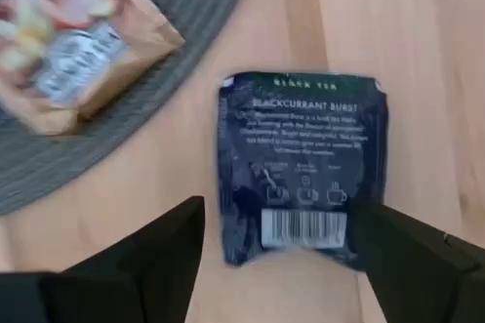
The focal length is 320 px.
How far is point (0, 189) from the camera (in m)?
0.12
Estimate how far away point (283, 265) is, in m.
0.13
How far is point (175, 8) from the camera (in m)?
0.12
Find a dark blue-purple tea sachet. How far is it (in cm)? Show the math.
Pixel: (303, 120)
Endpoints: (300, 246), (304, 73)
Span in the image = √((304 − 300)² + (246 − 73)²) = 173 px
Real span ≈ 6.4 cm
Depth = focal length × real span / span in the image = 320 × 6.4 / 173 = 11.8 cm
